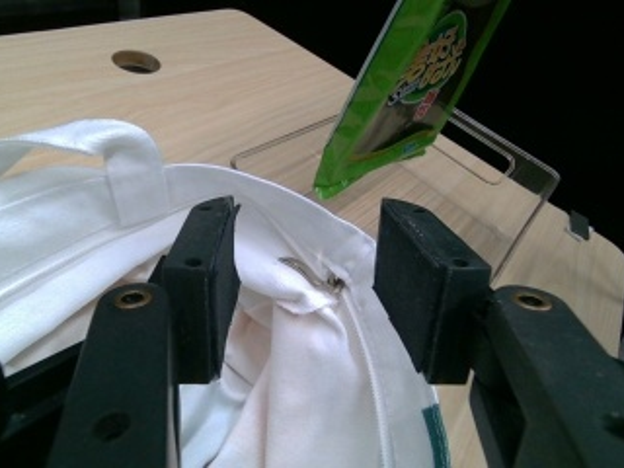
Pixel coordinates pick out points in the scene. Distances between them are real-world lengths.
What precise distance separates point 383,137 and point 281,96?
266 millimetres

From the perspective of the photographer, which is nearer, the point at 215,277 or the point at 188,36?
the point at 215,277

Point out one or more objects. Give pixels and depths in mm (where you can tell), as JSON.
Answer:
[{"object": "white cloth bag", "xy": [61, 264], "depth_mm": 171}, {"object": "tray", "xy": [490, 186]}, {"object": "green packet", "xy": [402, 88], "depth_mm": 220}]

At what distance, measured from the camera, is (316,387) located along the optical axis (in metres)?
0.193

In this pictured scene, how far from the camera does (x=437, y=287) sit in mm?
82

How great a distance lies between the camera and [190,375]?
0.266 feet

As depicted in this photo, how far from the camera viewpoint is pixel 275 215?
203 mm

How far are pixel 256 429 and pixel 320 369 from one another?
0.041m

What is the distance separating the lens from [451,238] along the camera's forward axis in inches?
3.62

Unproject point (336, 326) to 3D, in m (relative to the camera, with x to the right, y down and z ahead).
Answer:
(0.011, 0.043, 0.197)

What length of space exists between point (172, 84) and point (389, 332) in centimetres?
35.0

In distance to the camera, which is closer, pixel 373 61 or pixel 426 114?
pixel 373 61

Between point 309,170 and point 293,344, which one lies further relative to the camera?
point 309,170

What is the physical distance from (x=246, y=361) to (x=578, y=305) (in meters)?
0.317

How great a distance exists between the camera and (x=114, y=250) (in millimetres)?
186

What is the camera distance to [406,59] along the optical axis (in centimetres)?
20.2

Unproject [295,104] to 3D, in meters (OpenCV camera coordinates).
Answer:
(-0.019, -0.146, 0.475)

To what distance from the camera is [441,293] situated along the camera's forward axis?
0.082 m
